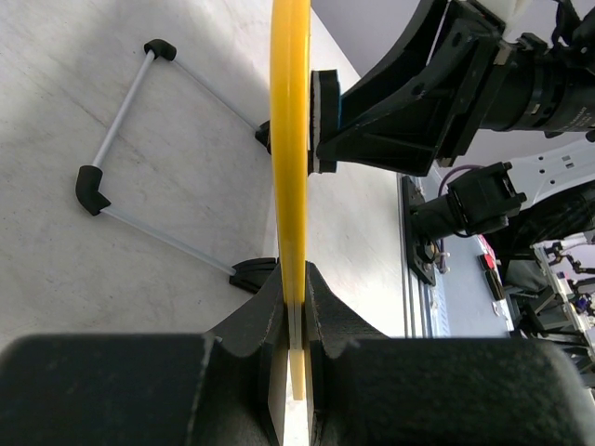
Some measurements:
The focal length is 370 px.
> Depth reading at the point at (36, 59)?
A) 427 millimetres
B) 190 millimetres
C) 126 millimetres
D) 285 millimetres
B
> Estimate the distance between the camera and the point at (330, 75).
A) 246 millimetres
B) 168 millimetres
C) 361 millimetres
A
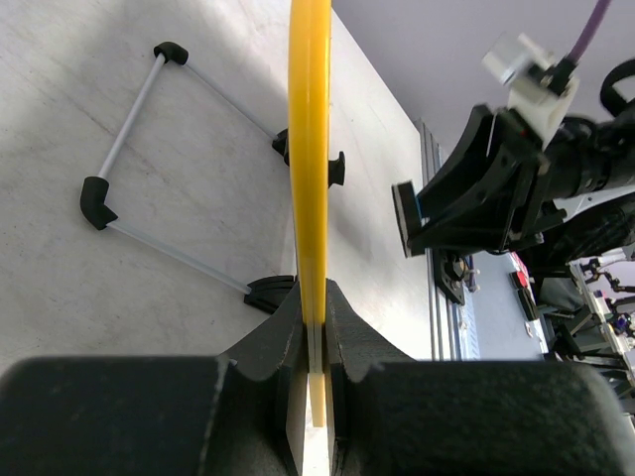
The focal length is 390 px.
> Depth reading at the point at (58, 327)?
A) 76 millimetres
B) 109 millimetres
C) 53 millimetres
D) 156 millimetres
D
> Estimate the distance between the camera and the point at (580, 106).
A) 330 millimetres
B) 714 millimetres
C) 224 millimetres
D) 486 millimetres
B
